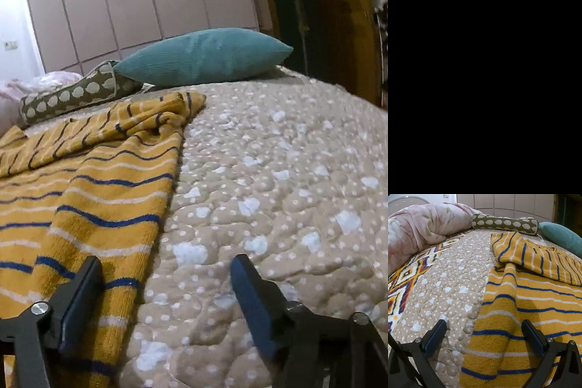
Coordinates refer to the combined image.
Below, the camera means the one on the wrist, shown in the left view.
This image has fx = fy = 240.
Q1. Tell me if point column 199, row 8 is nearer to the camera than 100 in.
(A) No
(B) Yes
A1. B

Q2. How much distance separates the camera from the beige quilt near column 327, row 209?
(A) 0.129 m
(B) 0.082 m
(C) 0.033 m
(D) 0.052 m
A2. A

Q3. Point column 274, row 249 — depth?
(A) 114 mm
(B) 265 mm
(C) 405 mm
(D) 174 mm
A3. A

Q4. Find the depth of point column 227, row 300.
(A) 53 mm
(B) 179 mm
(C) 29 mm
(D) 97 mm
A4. D

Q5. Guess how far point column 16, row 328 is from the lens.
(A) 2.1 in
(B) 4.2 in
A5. A

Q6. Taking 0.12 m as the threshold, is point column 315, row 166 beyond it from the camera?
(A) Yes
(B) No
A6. A

